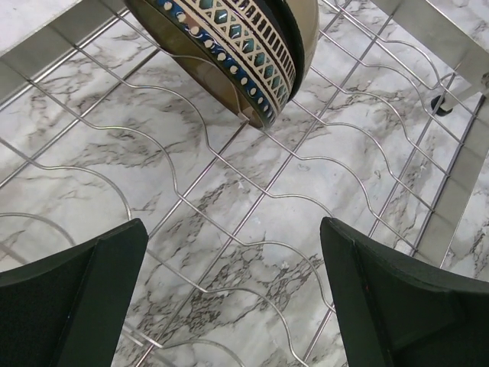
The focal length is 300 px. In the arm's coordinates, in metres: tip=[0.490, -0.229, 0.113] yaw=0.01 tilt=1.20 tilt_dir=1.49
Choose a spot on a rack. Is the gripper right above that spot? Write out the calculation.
Rack: pixel (112, 139)
Going straight down, the gripper lands at: (209, 246)
Offset right in the picture ≈ -0.080 m
Offset up in the picture ≈ 0.081 m
Picture right, in the arm's axes = (cos(yaw), sin(yaw)) = (cos(0.01), sin(0.01)) = (1.000, 0.010)
Picture up, in the arm's axes = (-sin(yaw), cos(yaw)) = (-0.010, 1.000)
Move = offset right × picture right + offset up × picture up = -0.080 × (1.000, 0.010) + 0.081 × (-0.010, 1.000) = (-0.081, 0.080) m
New position = tip + move = (0.490, -0.229) + (-0.081, 0.080) = (0.409, -0.149) m
Length of the move = √((-0.081)² + 0.080²) = 0.114 m
Lined up (within 0.02 m)? 0.114 ≥ 0.02, so no
